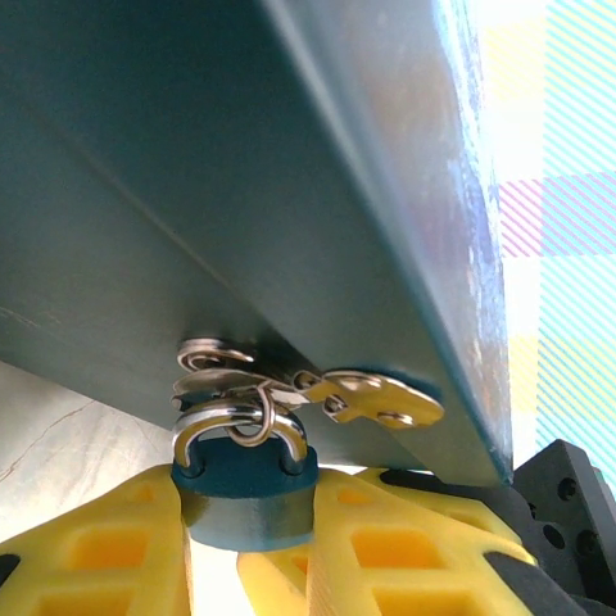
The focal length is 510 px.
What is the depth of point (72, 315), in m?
0.078
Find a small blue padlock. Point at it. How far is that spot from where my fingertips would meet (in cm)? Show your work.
Where the fingertips would meet: pixel (249, 500), depth: about 9.3 cm
Small blue padlock: pixel (245, 494), depth: about 8.2 cm
Forward = object depth - fingertip depth = 8.2 - 9.3 = -1.1 cm
Right of the fingertips: about -0.1 cm
Down from the fingertips: about -0.5 cm
Straight-line distance = sqrt(forward^2 + right^2 + down^2) = sqrt((-1.1)^2 + (-0.1)^2 + (-0.5)^2) = 1.2 cm
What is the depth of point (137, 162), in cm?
4.4
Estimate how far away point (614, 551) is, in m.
0.125
